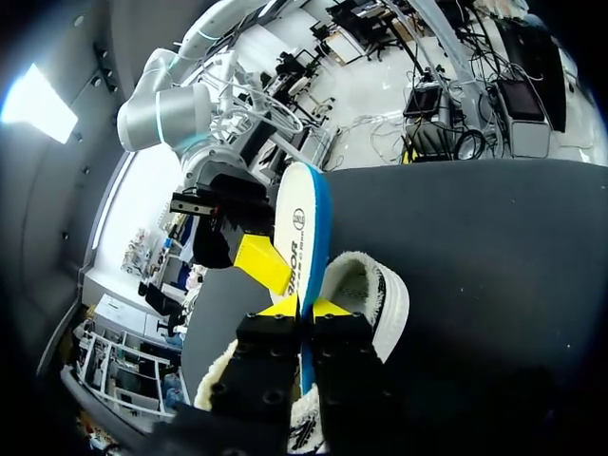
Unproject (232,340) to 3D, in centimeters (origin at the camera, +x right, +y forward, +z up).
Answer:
(-13.6, 30.8, -21.7)

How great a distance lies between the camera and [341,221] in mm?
245

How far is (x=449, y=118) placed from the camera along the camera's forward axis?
2.273 ft

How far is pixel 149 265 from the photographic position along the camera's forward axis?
135.06 inches

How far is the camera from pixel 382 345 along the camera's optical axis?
3.77 inches

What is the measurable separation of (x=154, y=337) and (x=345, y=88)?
5348mm

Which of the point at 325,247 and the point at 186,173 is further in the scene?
the point at 186,173

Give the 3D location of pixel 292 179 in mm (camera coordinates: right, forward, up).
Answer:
(-8, 112, 25)

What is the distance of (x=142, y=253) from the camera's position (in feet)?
10.870

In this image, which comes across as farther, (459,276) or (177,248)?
(177,248)

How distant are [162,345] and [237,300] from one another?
376.1cm

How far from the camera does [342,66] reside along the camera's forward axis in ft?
10.234

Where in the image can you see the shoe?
(370, 294)

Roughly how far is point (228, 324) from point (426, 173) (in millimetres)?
411

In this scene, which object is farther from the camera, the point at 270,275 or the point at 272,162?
the point at 272,162

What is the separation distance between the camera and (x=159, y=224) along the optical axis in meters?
3.548

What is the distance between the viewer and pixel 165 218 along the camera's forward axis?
362.8 cm

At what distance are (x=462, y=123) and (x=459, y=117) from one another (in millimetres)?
40
